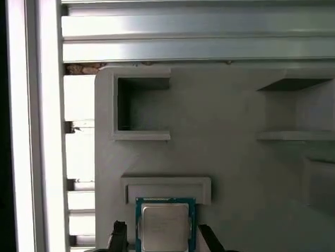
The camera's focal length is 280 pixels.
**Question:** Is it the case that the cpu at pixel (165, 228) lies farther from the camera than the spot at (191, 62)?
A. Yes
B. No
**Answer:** B

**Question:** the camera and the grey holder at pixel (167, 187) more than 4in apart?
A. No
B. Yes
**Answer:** B

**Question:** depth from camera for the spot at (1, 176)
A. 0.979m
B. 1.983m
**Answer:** A

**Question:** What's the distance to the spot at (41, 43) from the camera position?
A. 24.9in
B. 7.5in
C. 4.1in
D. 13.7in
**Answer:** B

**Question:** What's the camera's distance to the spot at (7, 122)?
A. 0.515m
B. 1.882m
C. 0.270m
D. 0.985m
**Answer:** D

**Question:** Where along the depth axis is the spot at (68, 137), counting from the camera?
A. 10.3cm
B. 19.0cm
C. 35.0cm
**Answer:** B

